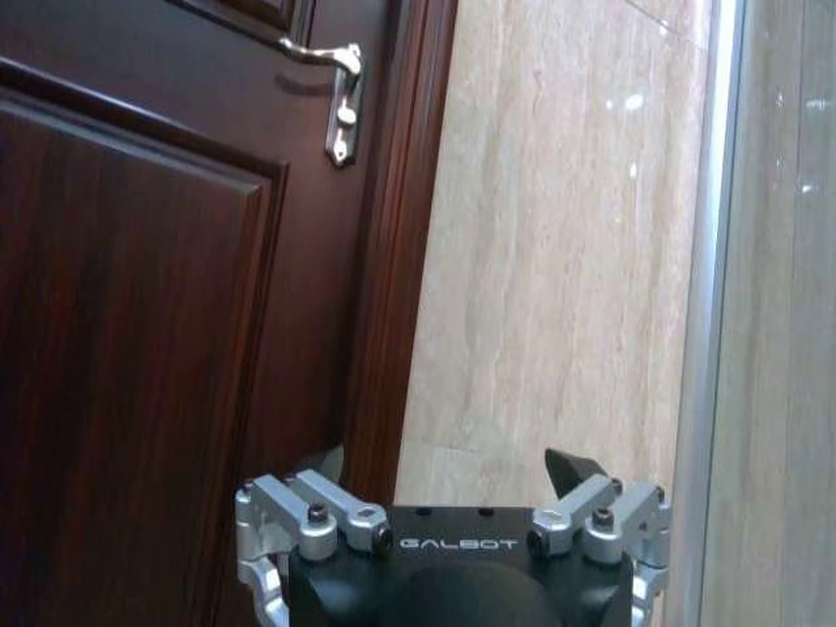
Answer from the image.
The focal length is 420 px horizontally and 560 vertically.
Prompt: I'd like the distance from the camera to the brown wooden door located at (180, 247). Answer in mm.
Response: 559 mm

